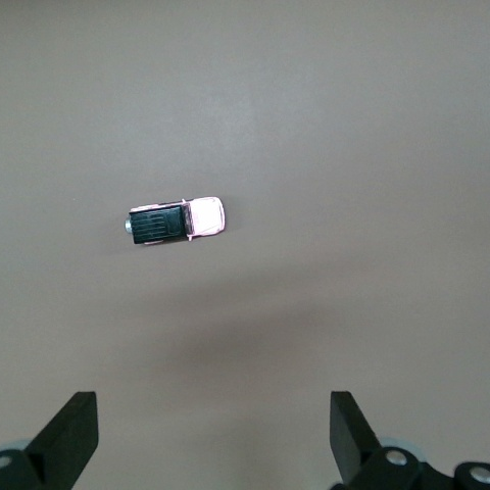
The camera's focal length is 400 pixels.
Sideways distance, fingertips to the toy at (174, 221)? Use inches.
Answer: Left by 3.0 inches
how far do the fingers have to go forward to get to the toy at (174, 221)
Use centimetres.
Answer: Roughly 36.4 centimetres
